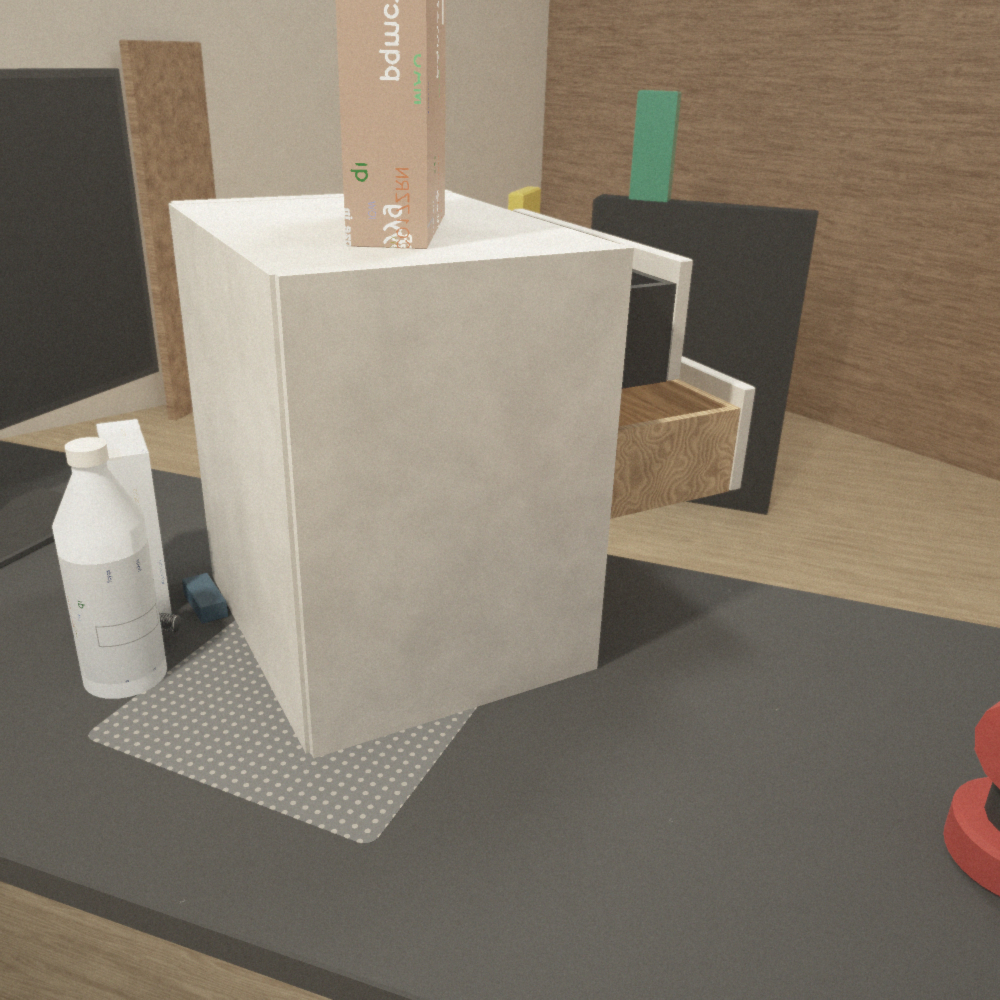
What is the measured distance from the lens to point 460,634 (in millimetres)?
759

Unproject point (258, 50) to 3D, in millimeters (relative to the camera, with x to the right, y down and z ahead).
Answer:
(-881, -1640, 3447)

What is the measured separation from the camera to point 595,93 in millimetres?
4143

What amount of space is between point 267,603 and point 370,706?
0.389ft

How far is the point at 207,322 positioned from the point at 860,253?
3.15 m

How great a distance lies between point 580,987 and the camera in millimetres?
564

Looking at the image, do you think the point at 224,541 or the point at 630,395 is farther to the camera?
the point at 630,395

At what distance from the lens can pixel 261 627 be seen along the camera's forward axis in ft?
2.64

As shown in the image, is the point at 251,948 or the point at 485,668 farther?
the point at 485,668

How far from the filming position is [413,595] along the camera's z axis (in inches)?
28.38

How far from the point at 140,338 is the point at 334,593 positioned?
670mm

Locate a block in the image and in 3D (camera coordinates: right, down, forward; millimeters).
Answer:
(205, 598), at (-283, 95, 907)

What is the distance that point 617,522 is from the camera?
113.13 inches

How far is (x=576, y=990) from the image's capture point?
562 mm

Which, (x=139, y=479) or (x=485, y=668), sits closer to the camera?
(x=485, y=668)

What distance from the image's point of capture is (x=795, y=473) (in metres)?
3.25

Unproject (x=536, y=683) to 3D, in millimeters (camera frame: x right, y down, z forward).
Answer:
(32, 160, 824)

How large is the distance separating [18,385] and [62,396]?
62 mm
